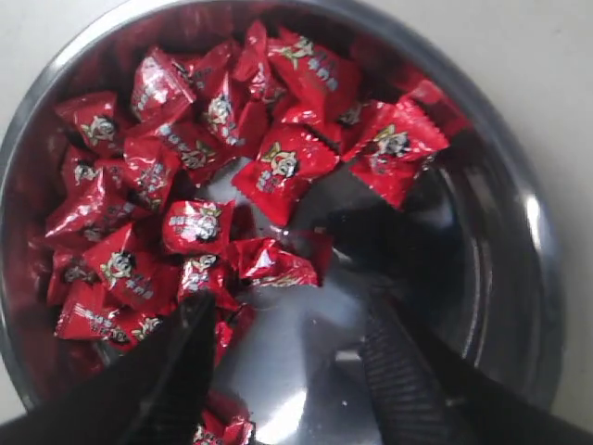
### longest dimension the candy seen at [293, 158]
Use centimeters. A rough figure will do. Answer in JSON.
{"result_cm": 4}

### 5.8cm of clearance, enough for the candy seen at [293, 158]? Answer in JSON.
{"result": true}

